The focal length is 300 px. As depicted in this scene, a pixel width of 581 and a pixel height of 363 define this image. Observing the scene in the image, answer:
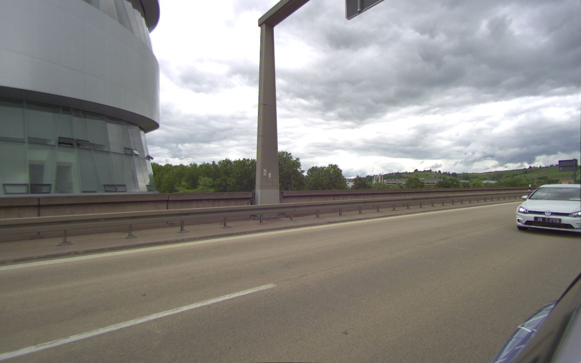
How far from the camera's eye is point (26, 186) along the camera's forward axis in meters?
21.0

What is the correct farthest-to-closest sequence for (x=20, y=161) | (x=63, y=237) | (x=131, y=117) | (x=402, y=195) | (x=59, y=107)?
(x=131, y=117) > (x=59, y=107) > (x=20, y=161) > (x=402, y=195) > (x=63, y=237)

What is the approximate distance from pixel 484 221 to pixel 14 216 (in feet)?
46.6

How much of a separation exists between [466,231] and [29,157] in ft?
88.7

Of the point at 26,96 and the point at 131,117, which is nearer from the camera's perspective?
the point at 26,96

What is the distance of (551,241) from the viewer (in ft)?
24.3

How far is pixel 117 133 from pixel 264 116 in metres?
23.8

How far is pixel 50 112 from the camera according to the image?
2336 centimetres

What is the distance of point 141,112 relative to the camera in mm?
30417

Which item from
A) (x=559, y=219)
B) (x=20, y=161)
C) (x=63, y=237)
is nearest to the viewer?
(x=63, y=237)

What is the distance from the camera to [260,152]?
11.1 meters

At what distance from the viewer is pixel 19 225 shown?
6064mm

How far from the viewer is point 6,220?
5.88m

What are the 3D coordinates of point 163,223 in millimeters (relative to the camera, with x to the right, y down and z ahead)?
(-3698, 1312, 9018)

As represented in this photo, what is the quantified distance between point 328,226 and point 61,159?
2340 cm

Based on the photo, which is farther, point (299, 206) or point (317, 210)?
point (317, 210)

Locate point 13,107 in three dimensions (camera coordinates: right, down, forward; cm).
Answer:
(-1948, -482, 2140)

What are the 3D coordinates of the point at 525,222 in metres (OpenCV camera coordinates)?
(7.24, 1.30, 9.09)

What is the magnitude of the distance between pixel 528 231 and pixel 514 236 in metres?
1.31

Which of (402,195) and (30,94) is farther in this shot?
(30,94)

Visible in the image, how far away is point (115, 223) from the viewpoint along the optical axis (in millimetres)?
7071

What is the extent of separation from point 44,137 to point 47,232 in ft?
66.1

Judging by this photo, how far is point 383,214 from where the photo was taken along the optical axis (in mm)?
12907
